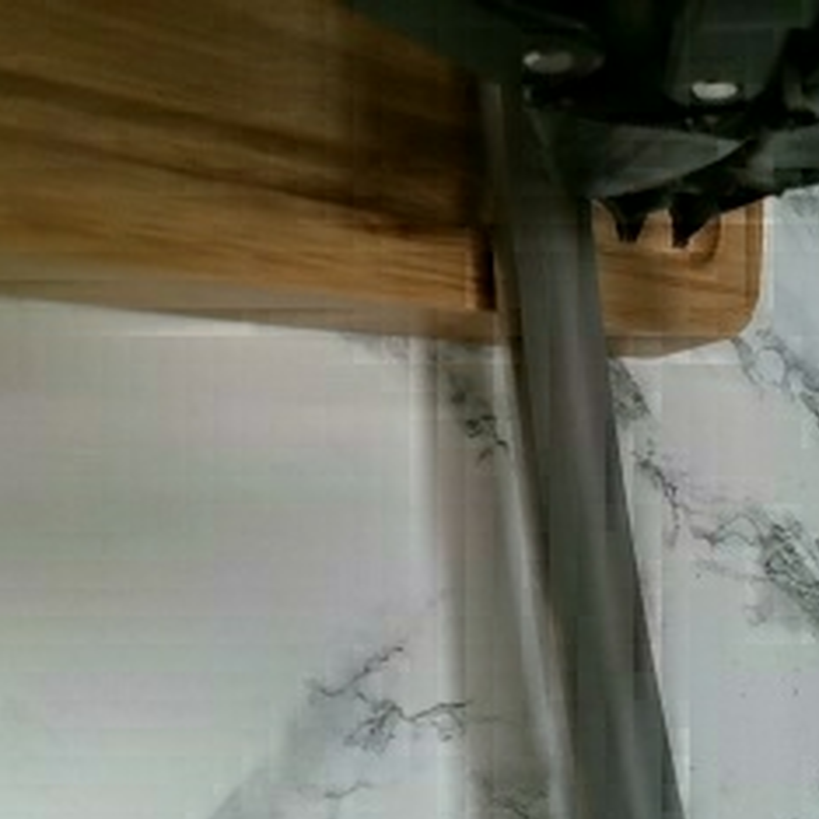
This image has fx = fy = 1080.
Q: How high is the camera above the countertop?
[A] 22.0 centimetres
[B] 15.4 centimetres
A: [B]
